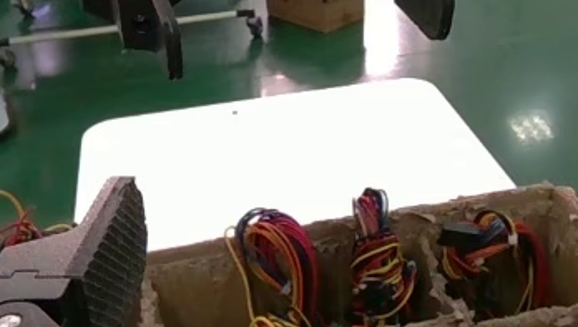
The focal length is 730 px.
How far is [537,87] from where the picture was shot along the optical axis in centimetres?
274.6

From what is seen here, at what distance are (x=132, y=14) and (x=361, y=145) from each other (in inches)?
31.41

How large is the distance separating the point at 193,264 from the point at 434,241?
158mm

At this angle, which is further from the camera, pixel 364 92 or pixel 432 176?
pixel 364 92

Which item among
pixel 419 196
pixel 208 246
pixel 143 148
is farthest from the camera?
pixel 143 148

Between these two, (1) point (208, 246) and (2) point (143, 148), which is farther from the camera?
(2) point (143, 148)

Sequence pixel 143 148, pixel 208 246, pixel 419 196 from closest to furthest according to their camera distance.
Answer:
1. pixel 208 246
2. pixel 419 196
3. pixel 143 148

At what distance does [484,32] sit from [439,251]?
287.6cm

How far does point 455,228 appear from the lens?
0.447m

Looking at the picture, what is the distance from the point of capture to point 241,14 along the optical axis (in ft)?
10.402

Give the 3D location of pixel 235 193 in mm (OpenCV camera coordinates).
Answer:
(-70, 40, 975)

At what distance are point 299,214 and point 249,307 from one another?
0.468m

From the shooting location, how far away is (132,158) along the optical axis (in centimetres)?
106.3

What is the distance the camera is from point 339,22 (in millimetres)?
3214

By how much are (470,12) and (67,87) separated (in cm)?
183.8

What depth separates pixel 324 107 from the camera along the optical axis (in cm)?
116.5

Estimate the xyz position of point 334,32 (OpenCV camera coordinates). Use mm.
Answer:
(209, -588, 3238)

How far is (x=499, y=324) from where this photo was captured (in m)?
0.416

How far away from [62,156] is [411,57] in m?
1.434

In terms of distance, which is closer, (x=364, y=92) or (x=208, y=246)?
(x=208, y=246)

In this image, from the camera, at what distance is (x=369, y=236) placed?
1.464 ft

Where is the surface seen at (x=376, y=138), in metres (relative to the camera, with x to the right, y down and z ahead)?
(0.131, -0.037, 1.072)

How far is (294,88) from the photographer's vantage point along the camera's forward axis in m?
2.812
